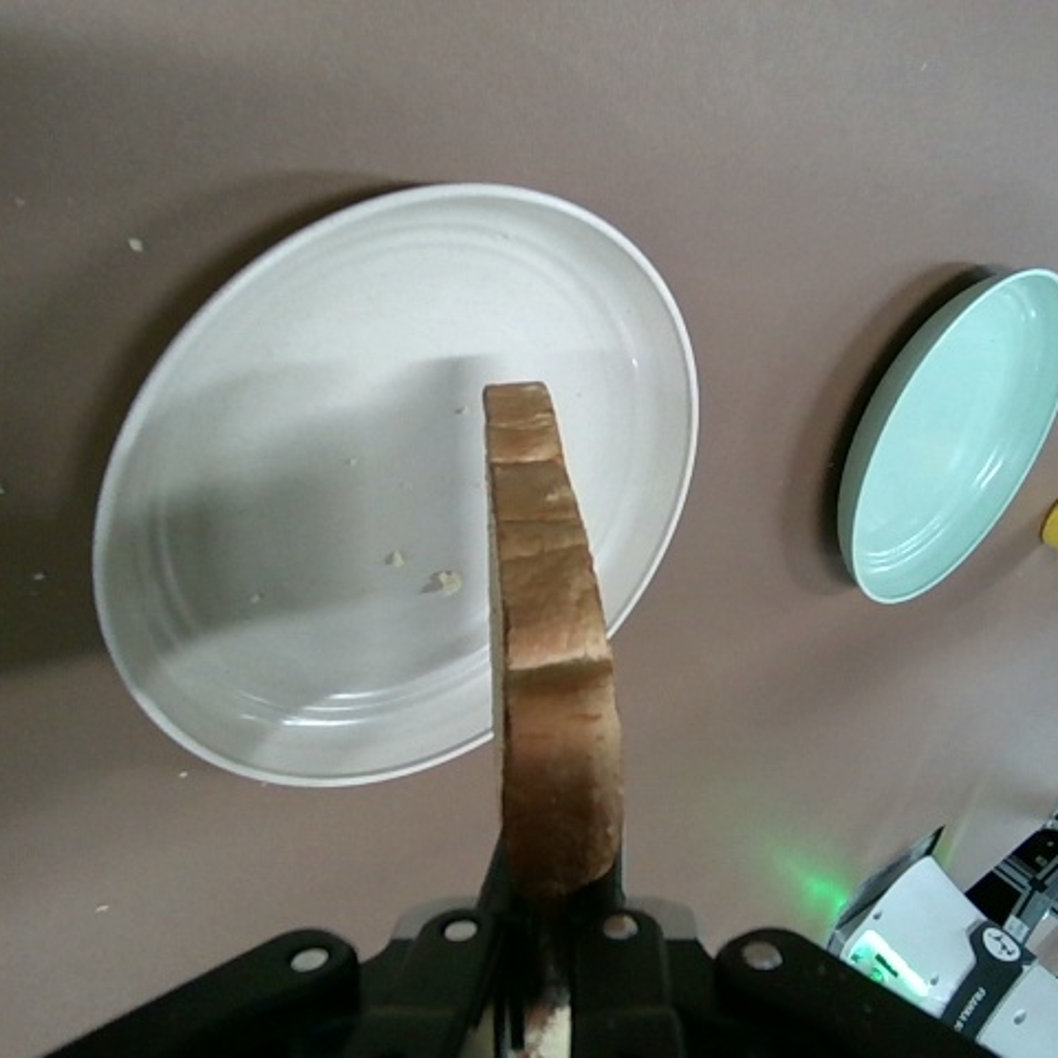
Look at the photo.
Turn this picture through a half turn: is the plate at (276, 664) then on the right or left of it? right
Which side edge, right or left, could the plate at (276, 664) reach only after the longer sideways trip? right
